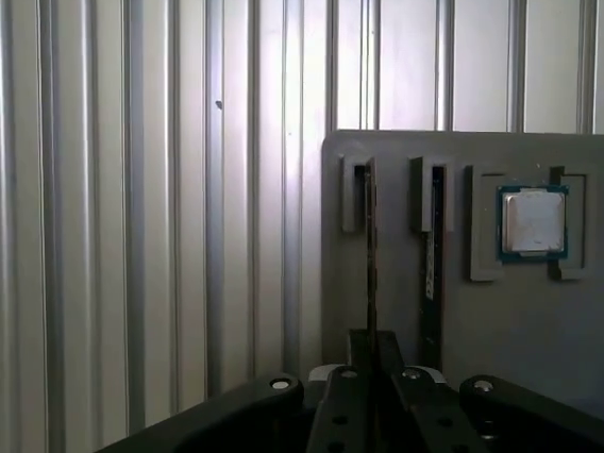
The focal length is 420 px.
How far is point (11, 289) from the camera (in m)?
0.207
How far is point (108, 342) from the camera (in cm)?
21.1
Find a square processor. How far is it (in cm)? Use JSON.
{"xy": [533, 229], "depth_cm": 20.4}
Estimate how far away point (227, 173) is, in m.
0.212
